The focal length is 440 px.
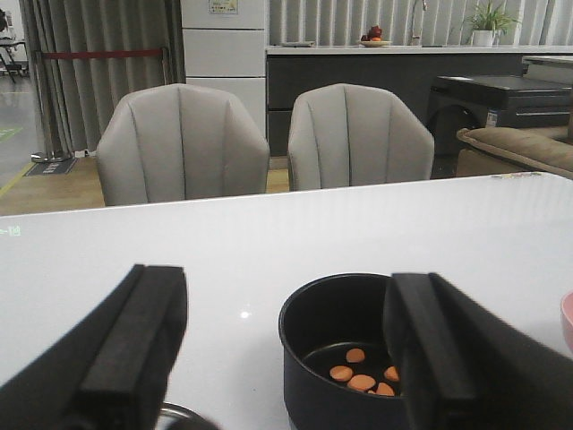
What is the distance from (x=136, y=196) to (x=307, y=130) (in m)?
0.536

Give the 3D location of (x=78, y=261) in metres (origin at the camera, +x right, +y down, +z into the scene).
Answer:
(-0.310, 0.098, 0.657)

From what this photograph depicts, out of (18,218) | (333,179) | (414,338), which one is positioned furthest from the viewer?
(333,179)

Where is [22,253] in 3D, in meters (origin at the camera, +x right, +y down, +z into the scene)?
(-0.403, 0.088, 0.676)

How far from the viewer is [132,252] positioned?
2.250 feet

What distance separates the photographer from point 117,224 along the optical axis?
0.777 m

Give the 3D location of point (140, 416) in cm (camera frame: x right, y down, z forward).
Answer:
(-2.6, 4.0, 8.0)

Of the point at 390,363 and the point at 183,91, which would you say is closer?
the point at 390,363

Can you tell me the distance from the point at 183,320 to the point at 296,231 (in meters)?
0.659

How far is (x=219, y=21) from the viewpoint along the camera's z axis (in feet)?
9.775

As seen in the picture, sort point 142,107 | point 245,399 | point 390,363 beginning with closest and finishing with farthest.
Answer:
point 245,399
point 390,363
point 142,107

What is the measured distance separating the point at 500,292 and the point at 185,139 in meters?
0.996

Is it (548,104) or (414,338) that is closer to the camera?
(414,338)

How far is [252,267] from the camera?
2.120 ft

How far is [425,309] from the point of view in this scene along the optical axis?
0.097 meters

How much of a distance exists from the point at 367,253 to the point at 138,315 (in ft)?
2.053

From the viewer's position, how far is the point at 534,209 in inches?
34.30

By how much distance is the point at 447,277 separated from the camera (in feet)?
2.063

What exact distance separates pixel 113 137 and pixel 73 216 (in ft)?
1.457

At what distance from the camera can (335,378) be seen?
432 mm

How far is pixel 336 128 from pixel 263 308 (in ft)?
3.118

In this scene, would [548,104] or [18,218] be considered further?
[548,104]

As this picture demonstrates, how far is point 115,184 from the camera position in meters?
1.194
